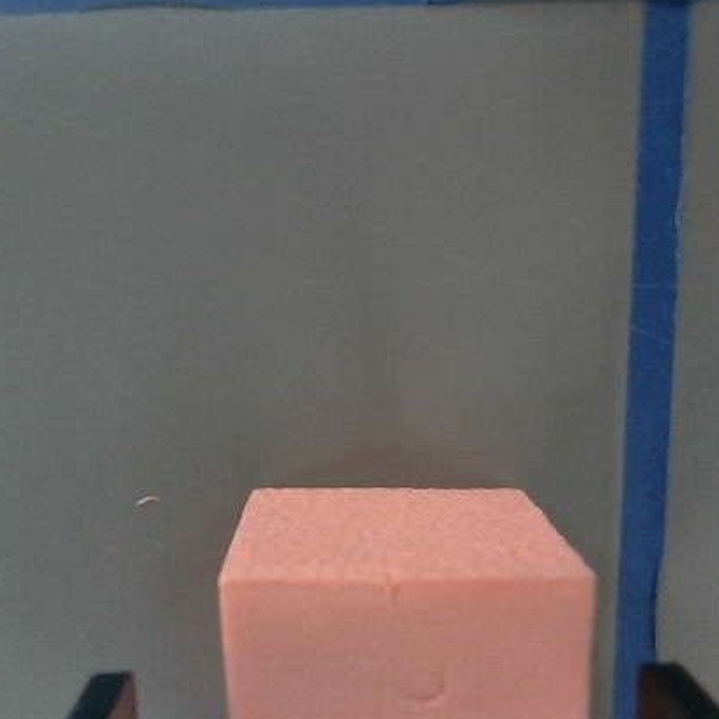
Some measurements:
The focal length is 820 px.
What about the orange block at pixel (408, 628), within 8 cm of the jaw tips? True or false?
True
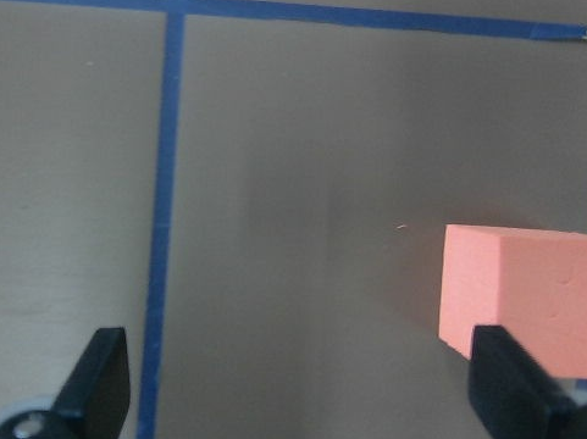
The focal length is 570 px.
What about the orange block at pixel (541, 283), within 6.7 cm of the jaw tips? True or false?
False
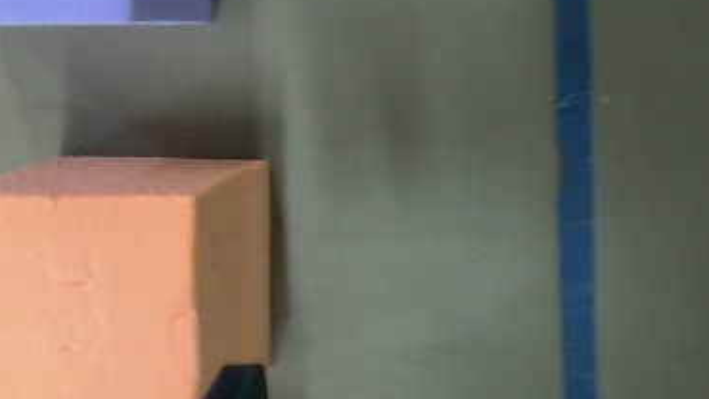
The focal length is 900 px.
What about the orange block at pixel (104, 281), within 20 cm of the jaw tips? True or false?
True
